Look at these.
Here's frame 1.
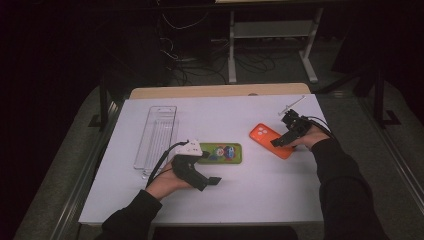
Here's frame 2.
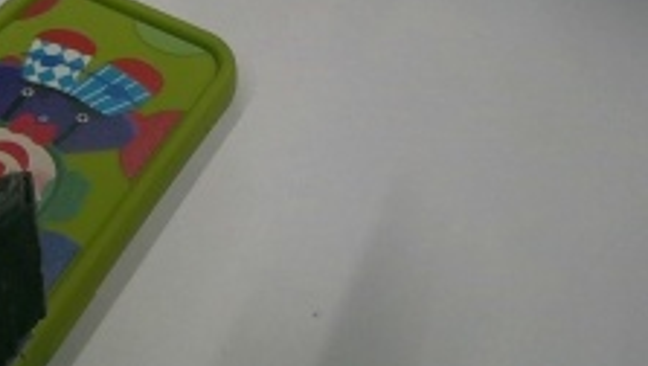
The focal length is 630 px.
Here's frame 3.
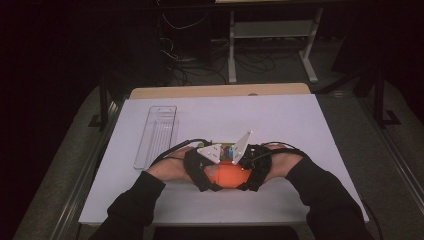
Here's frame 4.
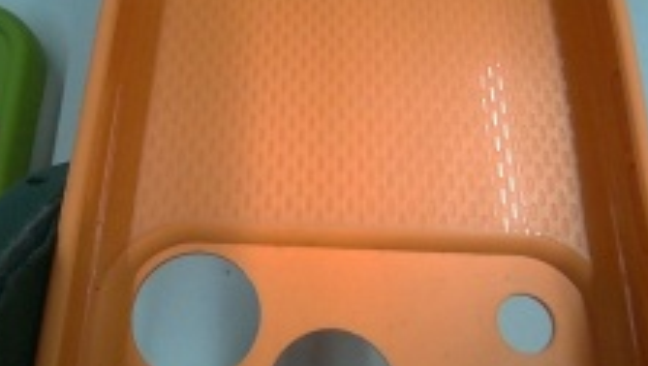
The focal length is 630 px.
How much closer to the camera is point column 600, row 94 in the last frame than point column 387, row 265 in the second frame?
89mm

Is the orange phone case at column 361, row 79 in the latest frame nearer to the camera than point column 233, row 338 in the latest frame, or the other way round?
the orange phone case at column 361, row 79 in the latest frame

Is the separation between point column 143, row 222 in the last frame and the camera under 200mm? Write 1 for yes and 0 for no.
1

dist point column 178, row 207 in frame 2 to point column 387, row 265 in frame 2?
60mm

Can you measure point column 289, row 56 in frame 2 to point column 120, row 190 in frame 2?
81mm

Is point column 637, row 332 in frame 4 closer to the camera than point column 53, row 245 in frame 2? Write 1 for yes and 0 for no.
1

